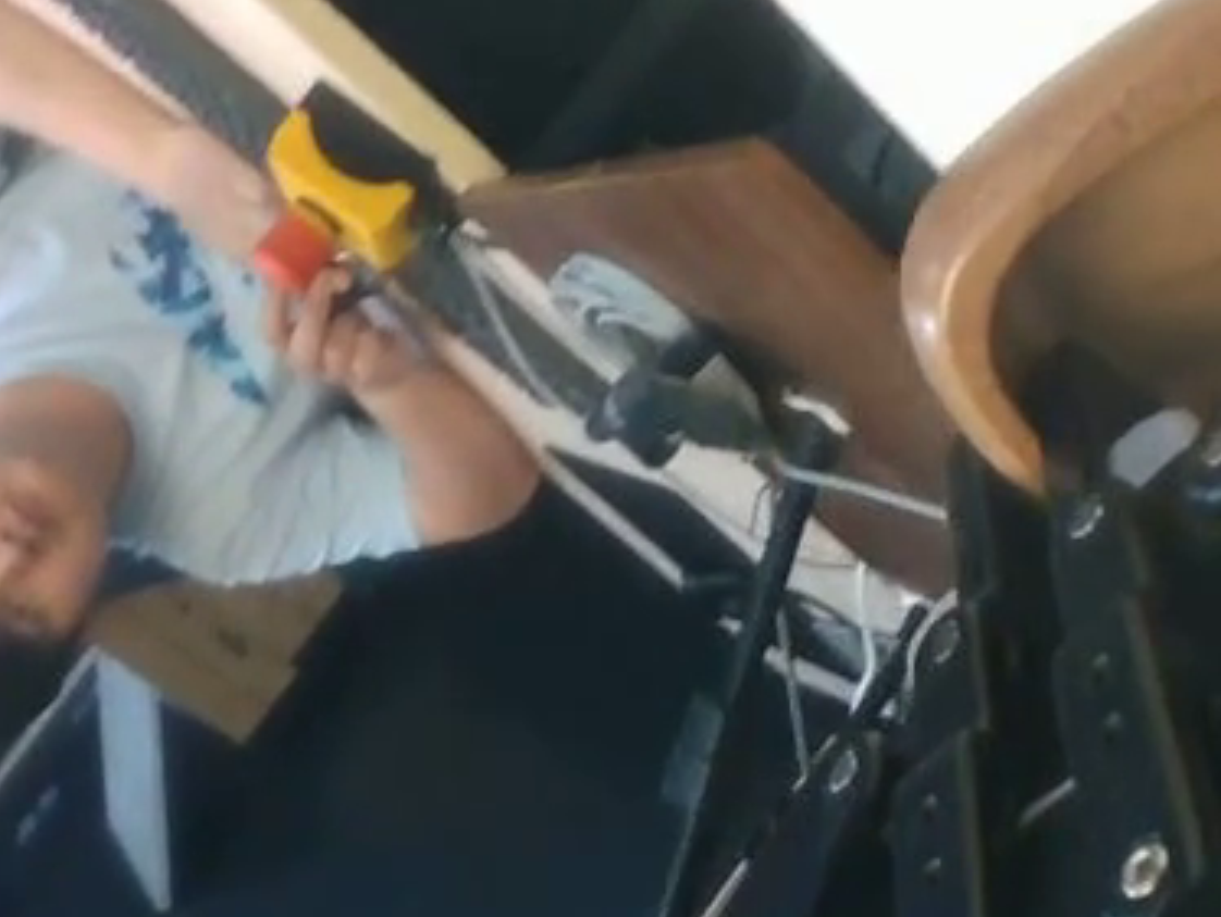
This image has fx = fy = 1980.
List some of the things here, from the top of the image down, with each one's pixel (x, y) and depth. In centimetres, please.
1. brown wooden board: [732, 233]; 84.0 cm
2. cardboard box: [220, 657]; 317.8 cm

